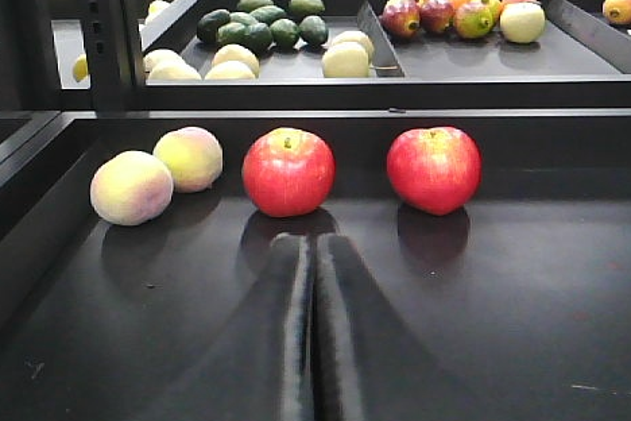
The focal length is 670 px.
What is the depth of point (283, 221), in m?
0.706
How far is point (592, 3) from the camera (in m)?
1.491
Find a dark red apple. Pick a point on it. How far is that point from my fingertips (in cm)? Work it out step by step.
Where the fingertips would meet: at (308, 284), depth ≈ 12.0 cm
Dark red apple: at (432, 162), depth ≈ 67.5 cm
Forward = object depth - fingertip depth = 67.5 - 12.0 = 55.5 cm
Right of the fingertips ≈ 12.5 cm
Down from the fingertips ≈ 1.5 cm
Straight-line distance = √(forward² + right² + down²) = √(55.5² + 12.5² + 1.5²) = 56.9 cm
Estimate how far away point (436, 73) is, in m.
1.146
